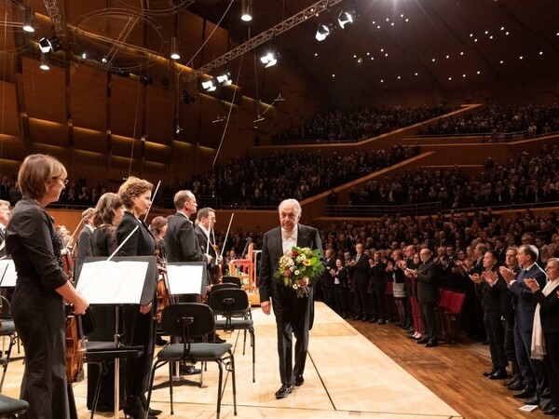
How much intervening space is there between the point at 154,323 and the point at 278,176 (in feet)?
52.5

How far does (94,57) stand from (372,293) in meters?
8.39

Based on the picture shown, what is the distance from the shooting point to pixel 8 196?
14.0m

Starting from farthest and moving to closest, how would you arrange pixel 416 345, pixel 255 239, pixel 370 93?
pixel 370 93 > pixel 255 239 > pixel 416 345

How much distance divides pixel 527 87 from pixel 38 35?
18.3m

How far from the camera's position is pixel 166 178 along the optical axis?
20.2 meters

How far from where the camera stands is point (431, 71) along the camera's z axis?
921 inches

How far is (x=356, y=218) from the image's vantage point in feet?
55.3

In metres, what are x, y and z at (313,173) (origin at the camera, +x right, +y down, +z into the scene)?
(1.24, -1.30, 19.11)

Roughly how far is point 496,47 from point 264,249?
63.5 feet

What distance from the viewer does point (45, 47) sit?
1174cm

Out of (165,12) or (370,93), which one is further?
(370,93)

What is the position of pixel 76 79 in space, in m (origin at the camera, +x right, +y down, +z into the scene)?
(-6.35, -4.08, 16.81)

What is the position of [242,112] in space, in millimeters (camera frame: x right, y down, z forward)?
(-1538, -4085, 22241)

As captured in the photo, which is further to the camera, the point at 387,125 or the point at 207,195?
the point at 387,125

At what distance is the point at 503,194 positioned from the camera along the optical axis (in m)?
14.0

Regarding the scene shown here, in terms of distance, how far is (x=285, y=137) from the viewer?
74.7ft

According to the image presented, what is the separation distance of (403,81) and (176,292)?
22713mm

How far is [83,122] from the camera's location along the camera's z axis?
1749 cm

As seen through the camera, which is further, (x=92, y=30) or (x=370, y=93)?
(x=370, y=93)

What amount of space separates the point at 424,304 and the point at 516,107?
589 inches

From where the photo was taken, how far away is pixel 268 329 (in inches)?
300

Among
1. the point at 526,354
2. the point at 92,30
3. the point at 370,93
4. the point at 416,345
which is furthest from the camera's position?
the point at 370,93
